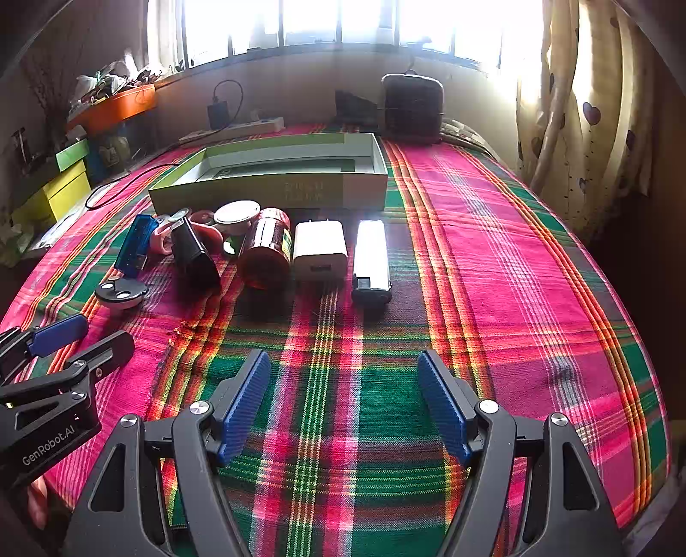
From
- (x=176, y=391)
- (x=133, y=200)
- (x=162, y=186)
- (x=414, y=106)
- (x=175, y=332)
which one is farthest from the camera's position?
(x=414, y=106)

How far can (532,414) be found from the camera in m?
0.096

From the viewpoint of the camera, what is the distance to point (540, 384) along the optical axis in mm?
107

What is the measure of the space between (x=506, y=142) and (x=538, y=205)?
431 millimetres

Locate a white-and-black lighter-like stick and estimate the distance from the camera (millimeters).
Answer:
(371,261), 164 millimeters

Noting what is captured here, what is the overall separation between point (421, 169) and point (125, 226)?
38.1cm

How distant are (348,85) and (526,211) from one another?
0.506m

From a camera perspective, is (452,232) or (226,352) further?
(452,232)

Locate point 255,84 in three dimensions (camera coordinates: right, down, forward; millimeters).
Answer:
(-214, -508, 487)

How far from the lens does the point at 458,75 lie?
442 mm

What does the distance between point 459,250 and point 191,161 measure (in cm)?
33.4

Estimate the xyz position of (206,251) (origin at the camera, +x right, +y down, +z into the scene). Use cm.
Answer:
(-8.4, -2.3, 14.8)

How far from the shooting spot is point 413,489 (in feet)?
0.264

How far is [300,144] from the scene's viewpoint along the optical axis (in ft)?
1.025

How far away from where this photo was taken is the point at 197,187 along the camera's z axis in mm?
209

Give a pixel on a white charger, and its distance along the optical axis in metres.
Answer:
(319,250), 0.154 metres

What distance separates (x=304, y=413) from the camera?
106 mm

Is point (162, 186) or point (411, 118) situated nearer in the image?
point (162, 186)

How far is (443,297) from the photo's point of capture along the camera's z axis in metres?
0.154

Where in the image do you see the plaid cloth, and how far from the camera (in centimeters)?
(493,265), 17.7 centimeters
